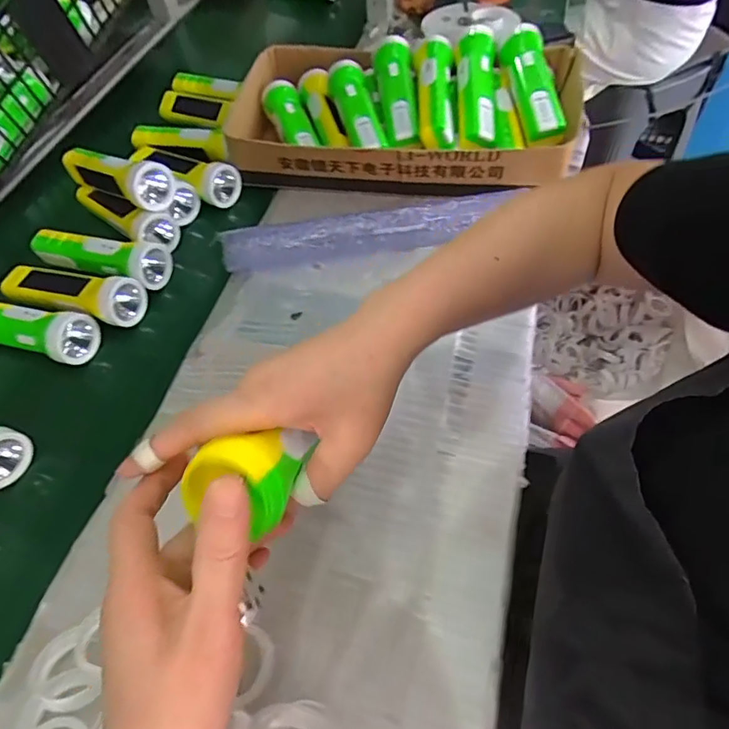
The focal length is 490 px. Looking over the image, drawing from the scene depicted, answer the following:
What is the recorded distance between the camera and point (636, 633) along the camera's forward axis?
0.210m

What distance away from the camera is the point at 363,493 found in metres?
0.408

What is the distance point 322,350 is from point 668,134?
1520 mm

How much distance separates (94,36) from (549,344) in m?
0.928

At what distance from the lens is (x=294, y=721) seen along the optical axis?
321mm

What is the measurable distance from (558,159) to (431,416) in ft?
1.018

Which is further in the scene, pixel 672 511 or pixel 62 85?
pixel 62 85

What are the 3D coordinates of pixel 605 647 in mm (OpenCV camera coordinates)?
(110, 128, 222)

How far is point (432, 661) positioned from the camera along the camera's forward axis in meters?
0.338

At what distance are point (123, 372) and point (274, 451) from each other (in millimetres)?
365

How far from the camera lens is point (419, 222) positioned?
524 millimetres

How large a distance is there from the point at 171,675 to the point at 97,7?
77.8cm

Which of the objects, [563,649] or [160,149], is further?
[160,149]

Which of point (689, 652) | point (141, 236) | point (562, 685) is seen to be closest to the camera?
point (689, 652)

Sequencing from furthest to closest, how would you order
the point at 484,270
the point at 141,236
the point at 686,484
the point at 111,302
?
the point at 141,236 > the point at 111,302 > the point at 484,270 > the point at 686,484

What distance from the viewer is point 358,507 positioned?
0.403 metres

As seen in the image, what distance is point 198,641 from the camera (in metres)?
0.192

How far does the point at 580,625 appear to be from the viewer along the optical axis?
0.240m

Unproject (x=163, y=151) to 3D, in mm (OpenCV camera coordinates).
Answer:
(-248, -262, 604)

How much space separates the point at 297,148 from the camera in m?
0.543

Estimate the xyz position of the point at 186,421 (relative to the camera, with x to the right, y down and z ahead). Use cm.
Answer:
(-9.0, 2.9, 24.7)

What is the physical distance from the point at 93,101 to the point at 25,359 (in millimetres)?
421

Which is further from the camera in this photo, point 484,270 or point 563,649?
point 484,270
